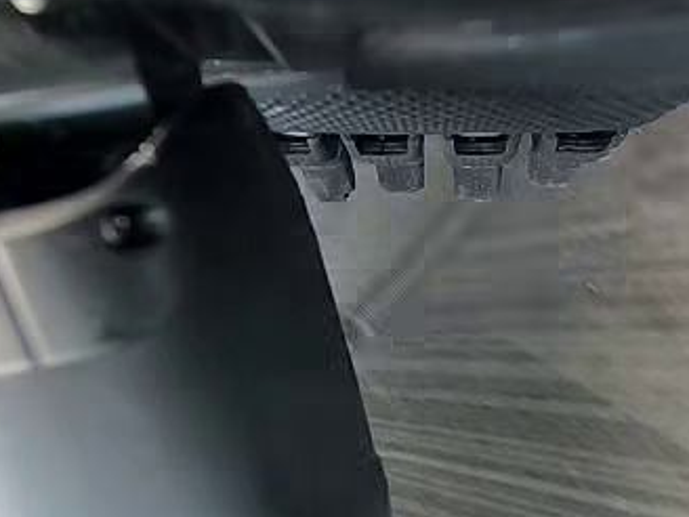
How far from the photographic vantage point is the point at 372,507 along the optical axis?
78 millimetres

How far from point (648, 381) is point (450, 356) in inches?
12.07

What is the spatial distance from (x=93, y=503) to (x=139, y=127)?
33 millimetres

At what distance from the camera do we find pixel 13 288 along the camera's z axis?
53mm

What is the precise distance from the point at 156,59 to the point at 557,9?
35mm

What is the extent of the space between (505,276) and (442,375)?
0.655ft

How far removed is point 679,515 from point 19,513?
2.465 ft

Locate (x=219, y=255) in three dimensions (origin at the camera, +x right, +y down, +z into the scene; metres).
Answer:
(-0.011, 0.000, 0.060)

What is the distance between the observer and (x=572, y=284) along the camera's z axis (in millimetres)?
730

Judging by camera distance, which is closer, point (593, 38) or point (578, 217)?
point (593, 38)

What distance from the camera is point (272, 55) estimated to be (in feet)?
0.224

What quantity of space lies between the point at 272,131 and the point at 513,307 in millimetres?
764

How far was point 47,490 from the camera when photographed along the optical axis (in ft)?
0.186

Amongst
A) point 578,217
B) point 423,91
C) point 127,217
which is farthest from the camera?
point 578,217

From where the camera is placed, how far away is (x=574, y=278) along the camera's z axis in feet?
2.383

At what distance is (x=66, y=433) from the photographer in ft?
0.183

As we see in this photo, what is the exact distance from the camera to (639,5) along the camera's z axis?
2.10 inches

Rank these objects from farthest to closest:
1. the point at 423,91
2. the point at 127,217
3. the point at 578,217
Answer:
the point at 578,217 → the point at 423,91 → the point at 127,217

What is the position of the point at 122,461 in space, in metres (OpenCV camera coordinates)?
(-0.019, 0.018, 0.057)

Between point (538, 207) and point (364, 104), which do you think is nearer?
point (364, 104)

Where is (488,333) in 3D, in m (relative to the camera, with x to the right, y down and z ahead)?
(0.194, 0.102, 0.844)

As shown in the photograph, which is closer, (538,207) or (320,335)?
(320,335)

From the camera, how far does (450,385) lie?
91.0 cm
